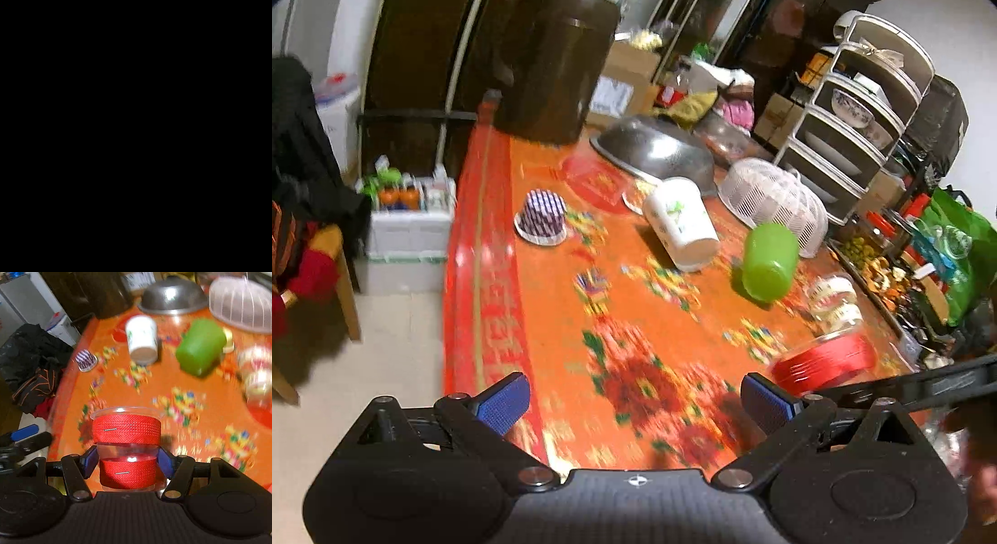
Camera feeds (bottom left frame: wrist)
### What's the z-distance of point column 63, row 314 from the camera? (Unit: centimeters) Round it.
About 103cm.

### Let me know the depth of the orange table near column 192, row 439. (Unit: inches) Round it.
About 8in.

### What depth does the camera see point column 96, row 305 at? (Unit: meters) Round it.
About 0.44m.

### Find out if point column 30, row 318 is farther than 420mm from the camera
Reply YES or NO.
YES.

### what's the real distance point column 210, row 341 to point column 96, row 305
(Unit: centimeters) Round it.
About 42cm.

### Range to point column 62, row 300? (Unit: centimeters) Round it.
About 85cm.

